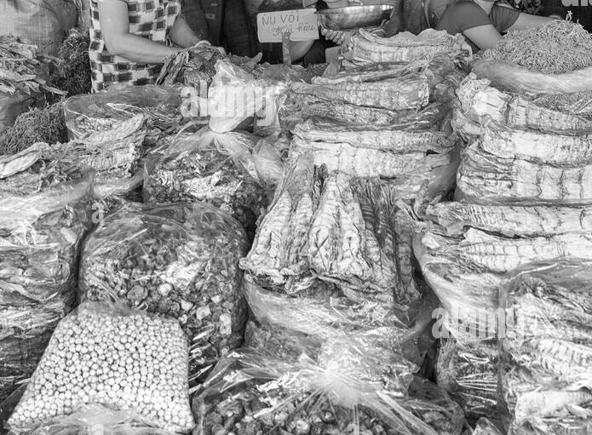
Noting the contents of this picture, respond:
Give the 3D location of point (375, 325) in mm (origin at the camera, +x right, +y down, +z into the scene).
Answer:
(145, 199, 1679)

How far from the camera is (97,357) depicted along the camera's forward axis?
161cm

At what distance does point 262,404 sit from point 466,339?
1.34 ft

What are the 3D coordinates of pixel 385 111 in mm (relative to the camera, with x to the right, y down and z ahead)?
(195, -231, 1934)

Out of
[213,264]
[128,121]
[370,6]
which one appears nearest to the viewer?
[213,264]

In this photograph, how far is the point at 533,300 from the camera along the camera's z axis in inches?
58.7

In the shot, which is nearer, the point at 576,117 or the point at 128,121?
the point at 576,117

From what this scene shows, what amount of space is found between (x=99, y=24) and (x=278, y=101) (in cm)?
88

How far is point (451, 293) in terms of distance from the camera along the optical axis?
66.1 inches

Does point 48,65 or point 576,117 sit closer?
point 576,117

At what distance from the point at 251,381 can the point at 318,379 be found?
0.13 m

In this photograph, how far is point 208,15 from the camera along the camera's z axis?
18.7 ft

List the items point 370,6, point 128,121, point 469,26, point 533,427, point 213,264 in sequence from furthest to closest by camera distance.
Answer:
1. point 370,6
2. point 469,26
3. point 128,121
4. point 213,264
5. point 533,427

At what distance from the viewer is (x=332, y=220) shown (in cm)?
171

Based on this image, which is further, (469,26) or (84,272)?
(469,26)

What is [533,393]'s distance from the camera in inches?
58.7

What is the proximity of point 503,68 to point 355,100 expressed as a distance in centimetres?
33

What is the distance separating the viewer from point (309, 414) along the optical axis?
5.08 ft

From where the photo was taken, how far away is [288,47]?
360 centimetres

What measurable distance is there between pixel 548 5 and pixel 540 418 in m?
3.41

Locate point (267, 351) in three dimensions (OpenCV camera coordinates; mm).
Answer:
(-56, 259, 1747)

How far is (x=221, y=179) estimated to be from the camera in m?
2.04

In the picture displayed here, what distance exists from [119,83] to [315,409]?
161 cm
